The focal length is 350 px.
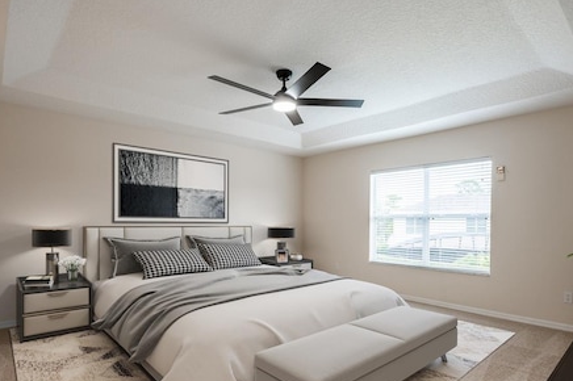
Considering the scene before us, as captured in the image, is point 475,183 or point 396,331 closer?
point 396,331

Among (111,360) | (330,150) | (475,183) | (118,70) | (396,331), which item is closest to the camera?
(396,331)

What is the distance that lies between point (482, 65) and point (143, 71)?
316cm

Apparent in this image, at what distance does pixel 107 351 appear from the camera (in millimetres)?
3003

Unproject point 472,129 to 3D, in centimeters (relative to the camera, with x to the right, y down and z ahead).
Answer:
(237, -75, 448)

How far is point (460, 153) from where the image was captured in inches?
179

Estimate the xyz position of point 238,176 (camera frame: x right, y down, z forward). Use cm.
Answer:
(-74, -18, 559)

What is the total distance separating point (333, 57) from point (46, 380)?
3.36 metres

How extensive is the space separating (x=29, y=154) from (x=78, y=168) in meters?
0.46

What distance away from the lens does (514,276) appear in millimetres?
3974

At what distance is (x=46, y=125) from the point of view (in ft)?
13.5

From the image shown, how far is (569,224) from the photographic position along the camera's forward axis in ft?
11.9

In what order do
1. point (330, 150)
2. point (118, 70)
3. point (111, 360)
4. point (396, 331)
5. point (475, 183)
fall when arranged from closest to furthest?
point (396, 331) < point (111, 360) < point (118, 70) < point (475, 183) < point (330, 150)

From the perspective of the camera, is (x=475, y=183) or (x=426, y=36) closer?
(x=426, y=36)

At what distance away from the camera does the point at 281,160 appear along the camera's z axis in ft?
20.6

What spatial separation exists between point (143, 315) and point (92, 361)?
2.08 ft

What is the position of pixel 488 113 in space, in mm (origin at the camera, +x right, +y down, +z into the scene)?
(2317, -858, 4053)

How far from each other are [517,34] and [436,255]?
115 inches

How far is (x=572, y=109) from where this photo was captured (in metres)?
3.73

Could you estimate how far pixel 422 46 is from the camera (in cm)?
295

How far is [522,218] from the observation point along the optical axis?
3967mm

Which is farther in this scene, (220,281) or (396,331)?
(220,281)

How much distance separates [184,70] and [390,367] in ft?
10.1
